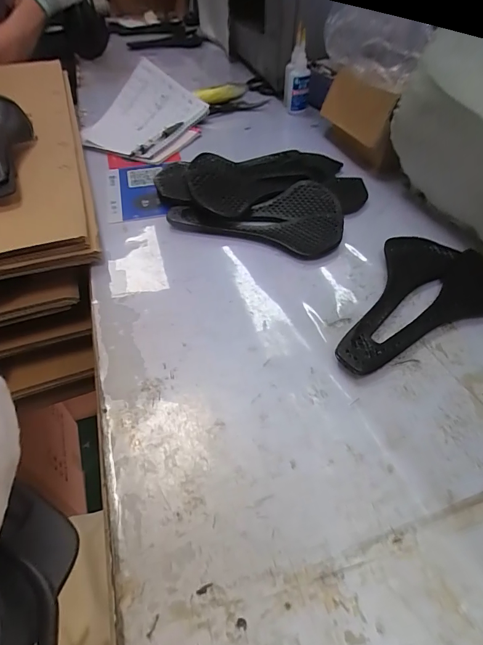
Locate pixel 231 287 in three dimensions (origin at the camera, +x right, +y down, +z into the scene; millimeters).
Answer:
(-11, -39, 417)

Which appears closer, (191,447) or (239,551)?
(239,551)

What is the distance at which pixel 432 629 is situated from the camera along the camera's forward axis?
0.220 metres

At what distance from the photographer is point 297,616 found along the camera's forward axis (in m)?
0.225

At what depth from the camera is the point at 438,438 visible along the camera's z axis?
299mm

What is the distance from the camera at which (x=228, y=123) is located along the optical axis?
76.7cm

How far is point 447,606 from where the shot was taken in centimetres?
22.7

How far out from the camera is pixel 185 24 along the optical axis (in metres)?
1.124

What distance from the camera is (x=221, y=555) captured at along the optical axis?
9.69 inches

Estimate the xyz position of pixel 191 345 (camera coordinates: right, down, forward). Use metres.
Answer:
(-0.050, 0.022, 0.371)

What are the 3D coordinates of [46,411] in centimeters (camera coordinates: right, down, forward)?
(-49.5, 22.6, 95.1)

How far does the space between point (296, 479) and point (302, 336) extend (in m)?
0.142

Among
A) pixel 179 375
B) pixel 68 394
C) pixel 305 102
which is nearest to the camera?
pixel 179 375

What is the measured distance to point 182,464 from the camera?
0.944ft

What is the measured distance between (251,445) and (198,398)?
6.2cm

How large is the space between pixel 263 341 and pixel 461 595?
0.233 metres

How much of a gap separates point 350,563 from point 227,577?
80 millimetres

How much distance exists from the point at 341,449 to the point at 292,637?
12.2cm

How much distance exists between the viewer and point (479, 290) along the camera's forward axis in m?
0.395

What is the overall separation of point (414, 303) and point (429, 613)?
0.271 metres

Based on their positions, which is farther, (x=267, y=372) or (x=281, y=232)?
(x=281, y=232)

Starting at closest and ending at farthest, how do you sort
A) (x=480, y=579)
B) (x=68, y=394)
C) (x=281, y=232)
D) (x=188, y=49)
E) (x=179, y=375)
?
(x=480, y=579), (x=179, y=375), (x=281, y=232), (x=68, y=394), (x=188, y=49)

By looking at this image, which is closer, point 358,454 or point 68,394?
point 358,454
